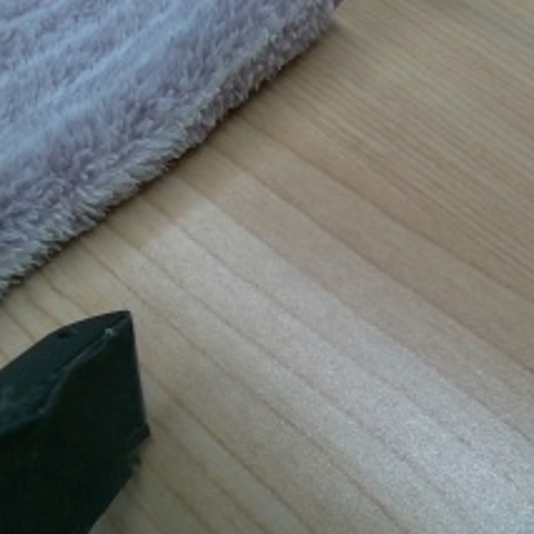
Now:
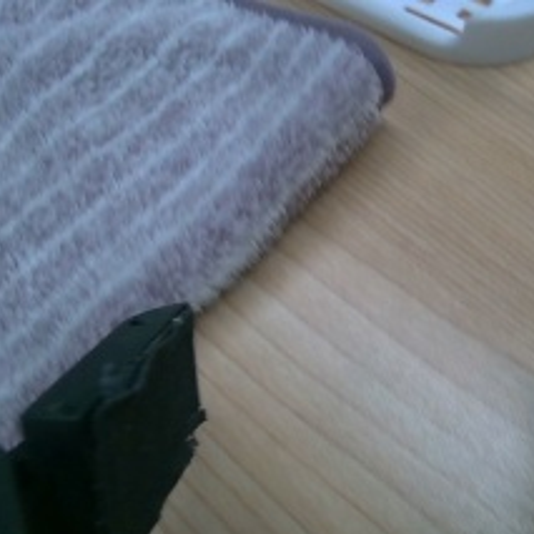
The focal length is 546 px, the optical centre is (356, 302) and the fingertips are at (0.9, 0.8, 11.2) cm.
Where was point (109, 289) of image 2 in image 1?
[2, 166]
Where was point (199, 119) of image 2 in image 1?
[128, 1]
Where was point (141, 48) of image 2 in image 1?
out of view
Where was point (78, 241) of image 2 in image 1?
out of view
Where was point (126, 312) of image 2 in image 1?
[21, 192]
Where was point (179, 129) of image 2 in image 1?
[104, 10]
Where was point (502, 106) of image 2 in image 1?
[467, 17]
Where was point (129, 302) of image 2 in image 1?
[26, 181]
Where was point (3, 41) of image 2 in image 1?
out of view
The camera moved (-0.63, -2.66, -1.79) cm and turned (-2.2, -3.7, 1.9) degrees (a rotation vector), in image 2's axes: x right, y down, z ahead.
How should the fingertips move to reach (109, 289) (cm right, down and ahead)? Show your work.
Same point in image 1: (2, 166)
Lens distortion: small
Without the rotation = (2, 166) rotated by (2.2, 3.7, -1.9) degrees = (43, 160)
Parallax in y = 160 - 289 = -129 px
Pixels from centre = 160 - 302 = -142 px
Depth = (focal length × move down - pixels from centre × move ahead) / parallax = (546 × (-2.66) - (-142) × (-1.79)) / (-129) = (-1452.36 - 254.18) / (-129) = -1706.54 / (-129) = 13.2 cm
Right of the camera = (x - centre x) × depth / focal length = (109 - 356) × 13.2 / 546 = -6.0 cm
Down from the camera = (y - centre y) × depth / focal length = (289 - 302) × 13.2 / 546 = -0.3 cm
Offset = (right, down, depth) - fingertips = (-6.0, -0.3, 13.2) - (0.9, 0.8, 11.2) = (-6.9, -1.1, 2.0) cm
Would closing now pinch that exact spot? no
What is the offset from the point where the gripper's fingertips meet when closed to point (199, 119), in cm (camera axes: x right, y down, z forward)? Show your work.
Same point in image 1: (128, 1)
Lens distortion: small
Without the rotation = (128, 1) rotated by (2.2, 3.7, -1.9) degrees = (154, -12)
Parallax in y = -12 - 119 = -131 px
Pixels from centre = -12 - 302 = -314 px
Depth = (focal length × move down - pixels from centre × move ahead) / parallax = (546 × (-2.66) - (-314) × (-1.79)) / (-131) = (-1452.36 - 562.06) / (-131) = -2014.42 / (-131) = 15.4 cm
Right of the camera = (x - centre x) × depth / focal length = (199 - 356) × 15.4 / 546 = -4.4 cm
Down from the camera = (y - centre y) × depth / focal length = (119 - 302) × 15.4 / 546 = -5.2 cm
Offset = (right, down, depth) - fingertips = (-4.4, -5.2, 15.4) - (0.9, 0.8, 11.2) = (-5.3, -6.0, 4.2) cm
Would closing now pinch that exact spot? no
